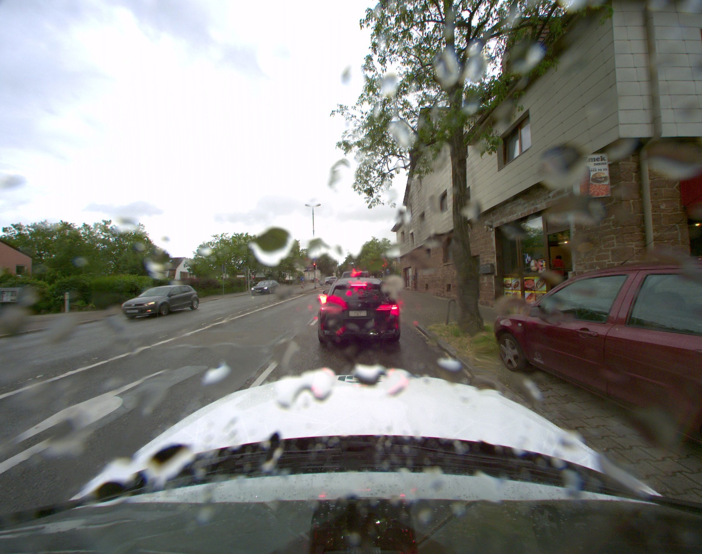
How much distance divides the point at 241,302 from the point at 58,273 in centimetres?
3268

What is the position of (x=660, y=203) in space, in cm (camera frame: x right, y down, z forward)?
(615, -144, 531)

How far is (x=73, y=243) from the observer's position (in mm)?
34539

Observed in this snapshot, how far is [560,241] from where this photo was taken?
806 cm

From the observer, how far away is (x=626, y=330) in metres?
2.24

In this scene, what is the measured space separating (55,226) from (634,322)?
79.1 metres

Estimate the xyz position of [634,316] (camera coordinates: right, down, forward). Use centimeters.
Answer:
(251, 36, 236)

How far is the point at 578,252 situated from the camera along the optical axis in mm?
6261

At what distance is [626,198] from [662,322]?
4.54 metres

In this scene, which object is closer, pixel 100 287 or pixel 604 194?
pixel 604 194

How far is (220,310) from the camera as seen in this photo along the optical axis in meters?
13.0

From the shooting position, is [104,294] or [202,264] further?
[202,264]

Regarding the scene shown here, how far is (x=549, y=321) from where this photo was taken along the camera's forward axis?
3.05 meters

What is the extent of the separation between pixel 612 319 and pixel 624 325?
0.46ft

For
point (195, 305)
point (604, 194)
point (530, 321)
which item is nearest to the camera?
point (530, 321)

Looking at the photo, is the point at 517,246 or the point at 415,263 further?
the point at 415,263

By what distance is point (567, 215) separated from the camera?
259 inches

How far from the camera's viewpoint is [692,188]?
5069mm

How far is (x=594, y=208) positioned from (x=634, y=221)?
76cm

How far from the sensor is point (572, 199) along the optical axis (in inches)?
215

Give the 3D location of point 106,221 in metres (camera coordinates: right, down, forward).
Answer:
(-48.38, -10.39, 50.86)

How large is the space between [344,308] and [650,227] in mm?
6396

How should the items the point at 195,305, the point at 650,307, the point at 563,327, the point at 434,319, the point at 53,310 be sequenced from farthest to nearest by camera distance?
the point at 53,310
the point at 195,305
the point at 434,319
the point at 563,327
the point at 650,307
